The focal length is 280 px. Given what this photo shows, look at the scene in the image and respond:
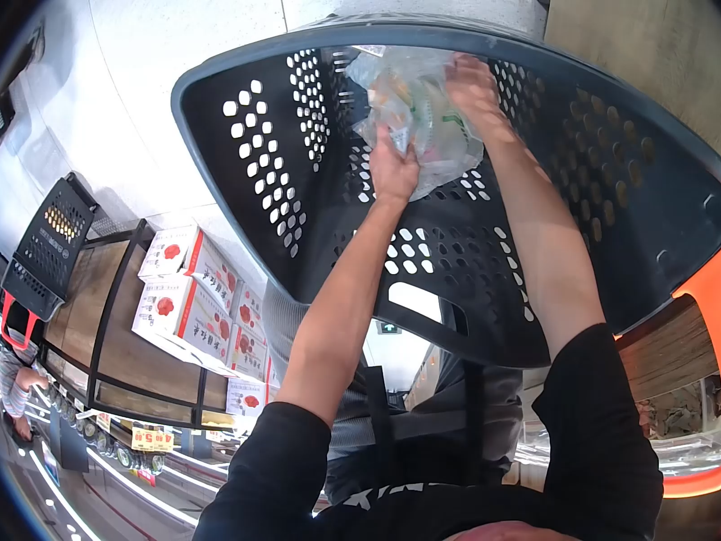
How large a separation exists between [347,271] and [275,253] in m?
0.104

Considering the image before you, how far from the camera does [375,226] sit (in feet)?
1.208

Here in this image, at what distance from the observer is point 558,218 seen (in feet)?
0.735

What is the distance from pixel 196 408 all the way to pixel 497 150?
1857 mm

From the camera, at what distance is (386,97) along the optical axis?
35.9cm

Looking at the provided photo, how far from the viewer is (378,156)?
396 millimetres

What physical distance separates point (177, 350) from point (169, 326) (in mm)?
494

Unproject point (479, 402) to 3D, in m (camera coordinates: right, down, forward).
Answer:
(0.191, 0.218, 0.387)

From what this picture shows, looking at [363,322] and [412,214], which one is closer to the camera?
[363,322]

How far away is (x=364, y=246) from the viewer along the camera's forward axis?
35.3cm

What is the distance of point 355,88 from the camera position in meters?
0.518

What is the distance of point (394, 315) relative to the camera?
417mm

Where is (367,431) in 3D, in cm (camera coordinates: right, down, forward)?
(0.8, 26.7, 40.5)

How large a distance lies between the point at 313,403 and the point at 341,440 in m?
0.235

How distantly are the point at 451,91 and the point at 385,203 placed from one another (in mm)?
198

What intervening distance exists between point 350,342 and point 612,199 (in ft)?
1.144

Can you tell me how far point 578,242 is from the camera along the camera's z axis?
8.22 inches

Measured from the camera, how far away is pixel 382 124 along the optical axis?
1.259ft

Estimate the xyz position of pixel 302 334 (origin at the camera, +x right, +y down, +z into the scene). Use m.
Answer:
(-0.065, 0.071, 0.298)
